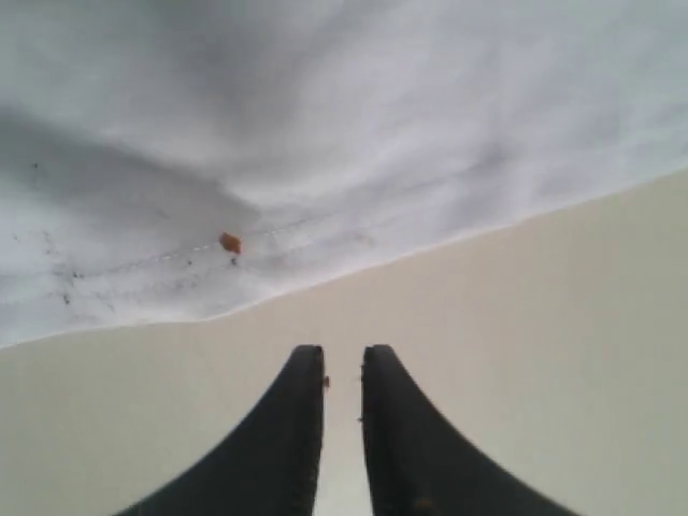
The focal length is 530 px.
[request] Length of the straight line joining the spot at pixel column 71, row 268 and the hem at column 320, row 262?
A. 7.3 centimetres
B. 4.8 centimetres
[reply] A. 7.3 centimetres
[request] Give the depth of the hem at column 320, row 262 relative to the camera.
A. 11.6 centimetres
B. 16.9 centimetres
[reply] B. 16.9 centimetres
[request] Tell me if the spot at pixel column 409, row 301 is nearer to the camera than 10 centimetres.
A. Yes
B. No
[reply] B. No
